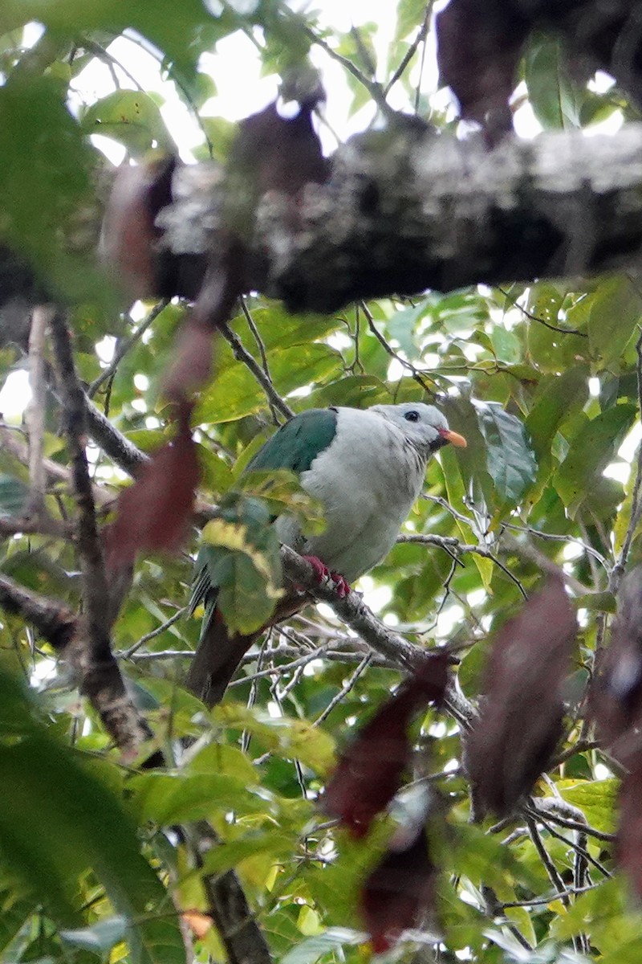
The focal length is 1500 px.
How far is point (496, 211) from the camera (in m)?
0.527
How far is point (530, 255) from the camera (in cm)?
53.8
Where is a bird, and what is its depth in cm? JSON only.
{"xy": [348, 497], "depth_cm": 107.0}
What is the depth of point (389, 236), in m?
0.532
